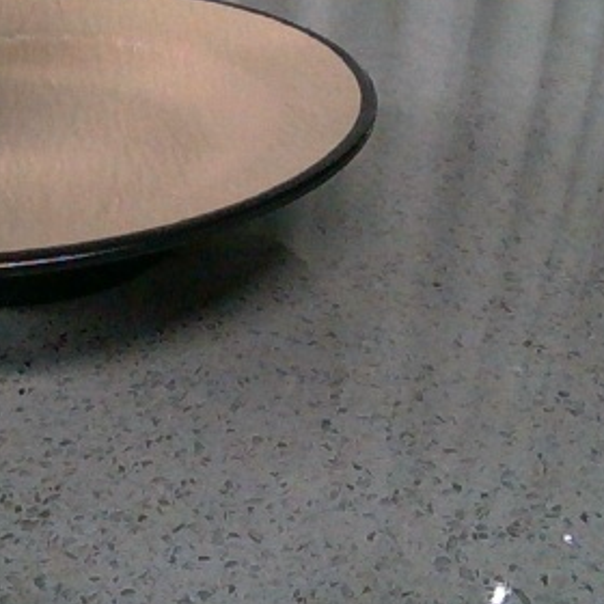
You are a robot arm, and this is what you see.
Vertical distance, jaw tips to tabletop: 3 inches
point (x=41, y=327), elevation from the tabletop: 0 inches
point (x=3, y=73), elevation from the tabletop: 1 inch
